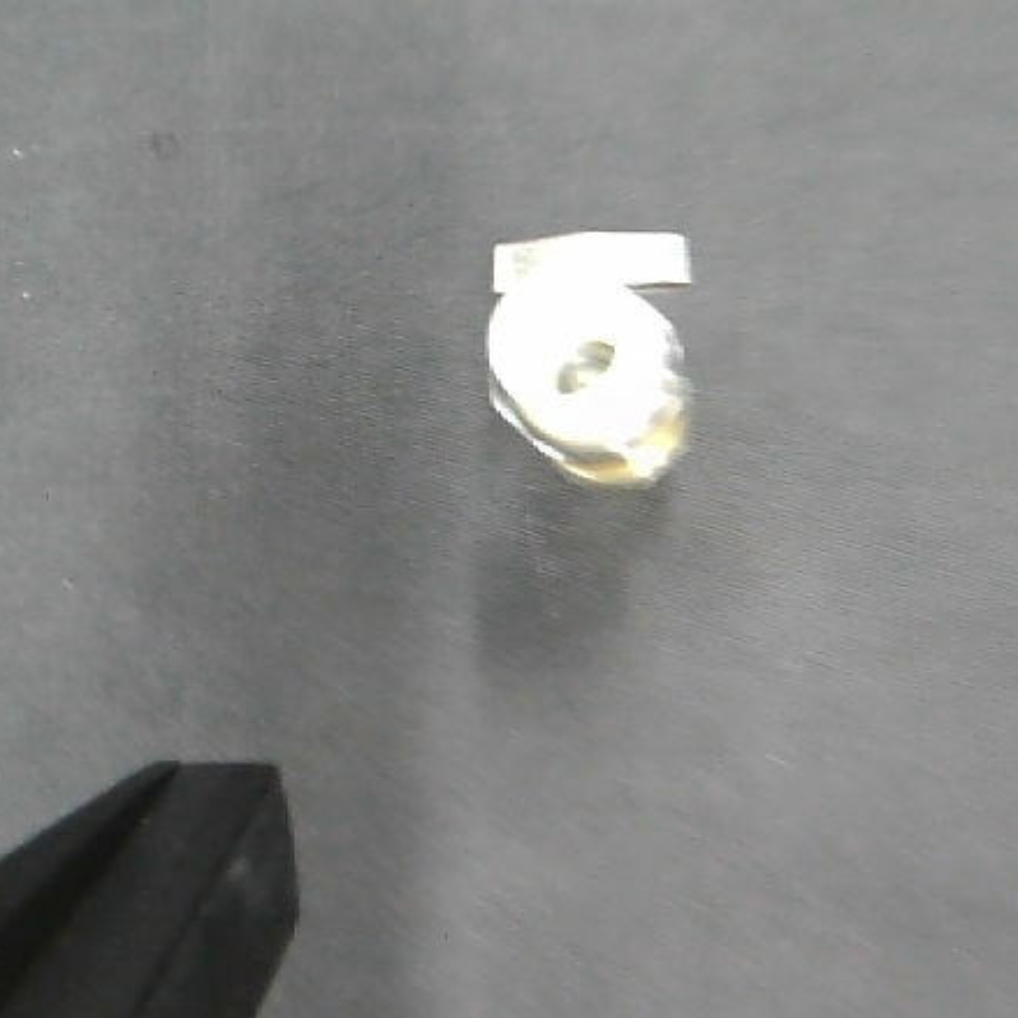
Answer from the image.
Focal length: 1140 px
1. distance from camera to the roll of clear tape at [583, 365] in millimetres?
About 250 millimeters.
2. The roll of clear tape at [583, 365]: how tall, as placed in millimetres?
About 96 millimeters.
